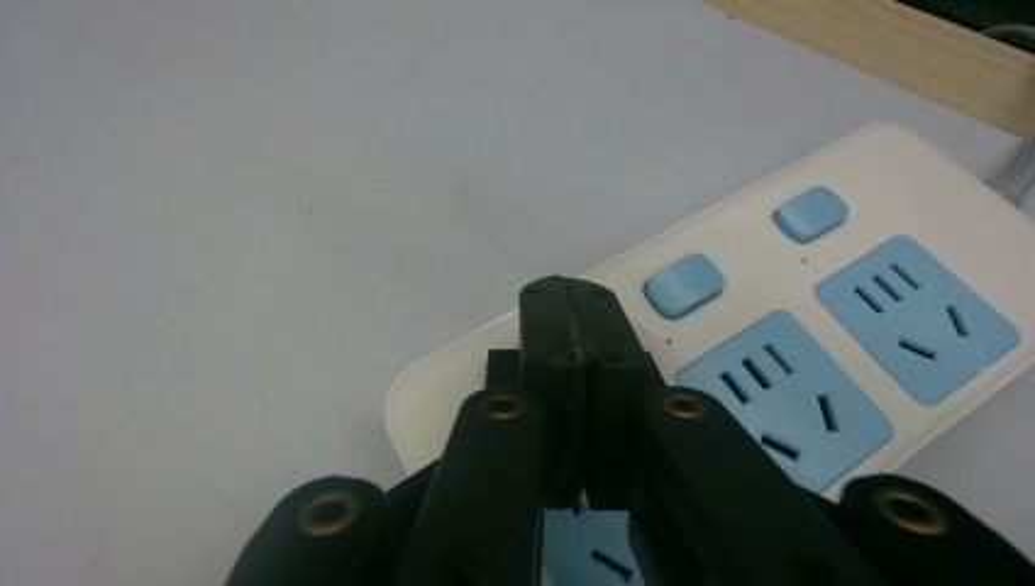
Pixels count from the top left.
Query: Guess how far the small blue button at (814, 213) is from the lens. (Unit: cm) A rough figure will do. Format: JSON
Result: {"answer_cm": 13}
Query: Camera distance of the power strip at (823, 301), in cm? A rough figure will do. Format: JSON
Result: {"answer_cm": 12}
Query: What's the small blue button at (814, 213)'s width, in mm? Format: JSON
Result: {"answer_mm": 10}
